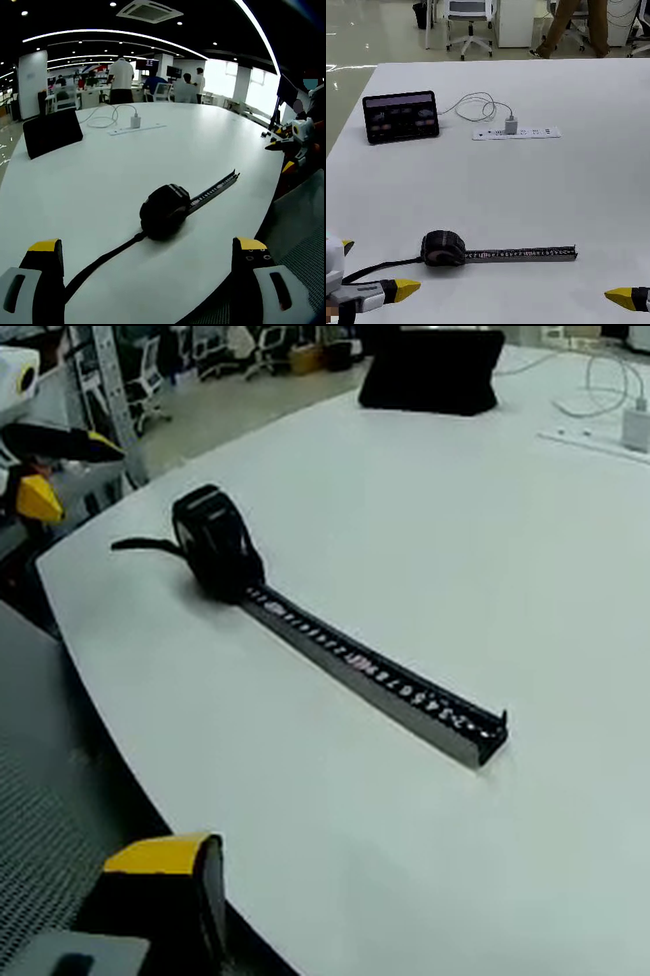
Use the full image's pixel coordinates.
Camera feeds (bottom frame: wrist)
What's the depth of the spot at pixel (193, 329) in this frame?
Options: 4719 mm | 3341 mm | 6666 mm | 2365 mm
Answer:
4719 mm
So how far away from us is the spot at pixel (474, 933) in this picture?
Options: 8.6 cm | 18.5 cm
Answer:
18.5 cm
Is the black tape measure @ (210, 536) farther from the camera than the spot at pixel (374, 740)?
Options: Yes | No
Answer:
Yes
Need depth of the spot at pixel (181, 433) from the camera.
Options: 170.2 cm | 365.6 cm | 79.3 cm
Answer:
365.6 cm
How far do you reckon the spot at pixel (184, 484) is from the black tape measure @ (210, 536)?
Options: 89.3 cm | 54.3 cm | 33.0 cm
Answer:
33.0 cm
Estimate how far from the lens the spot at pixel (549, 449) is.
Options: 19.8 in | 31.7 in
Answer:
19.8 in
